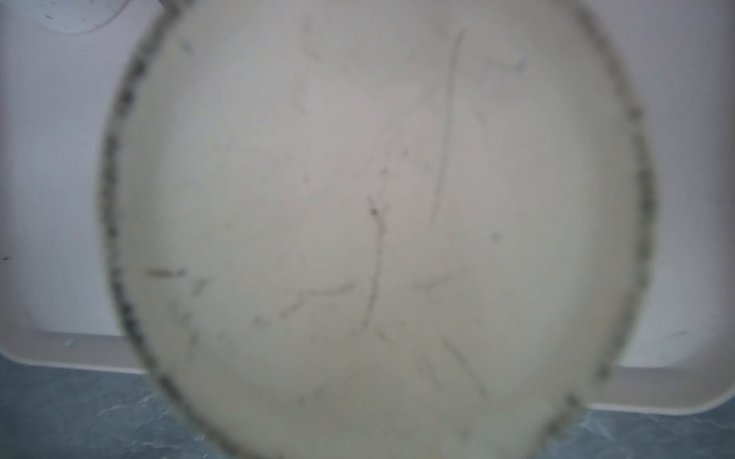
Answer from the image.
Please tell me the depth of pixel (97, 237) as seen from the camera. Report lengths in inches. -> Roughly 5.7in.
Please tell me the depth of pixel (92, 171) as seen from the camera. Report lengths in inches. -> Roughly 5.7in.
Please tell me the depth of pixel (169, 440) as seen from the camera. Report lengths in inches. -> Roughly 5.9in.
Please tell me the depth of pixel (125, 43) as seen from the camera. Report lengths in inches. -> Roughly 5.5in.
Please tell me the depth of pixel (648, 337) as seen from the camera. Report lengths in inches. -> Roughly 4.6in.
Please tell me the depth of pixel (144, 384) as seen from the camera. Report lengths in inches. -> Roughly 5.9in.
